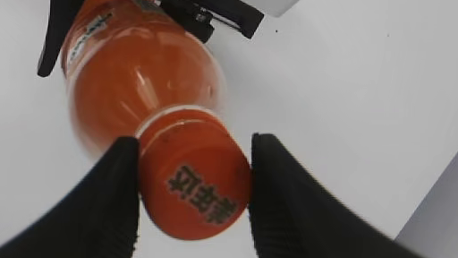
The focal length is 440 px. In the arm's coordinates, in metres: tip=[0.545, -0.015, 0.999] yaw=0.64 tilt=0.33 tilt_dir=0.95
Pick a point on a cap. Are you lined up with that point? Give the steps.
Cap: pixel (197, 183)
Where the gripper would land: (196, 169)
Offset right in the picture ~ -0.003 m
Offset up in the picture ~ 0.002 m
Picture right, in the arm's axes = (cos(yaw), sin(yaw)) = (cos(0.64), sin(0.64)) = (0.802, 0.597)
Picture up, in the arm's axes = (-sin(yaw), cos(yaw)) = (-0.597, 0.802)
Move = offset right * picture right + offset up * picture up = -0.003 * (0.802, 0.597) + 0.002 * (-0.597, 0.802) = (-0.004, 0.000) m
New position = tip + move = (0.545, -0.015) + (-0.004, 0.000) = (0.541, -0.015) m
Length of the move = sqrt((-0.004)**2 + 0.000**2) = 0.004 m
Lined up (within 0.02 m)? 0.004 < 0.02, so yes
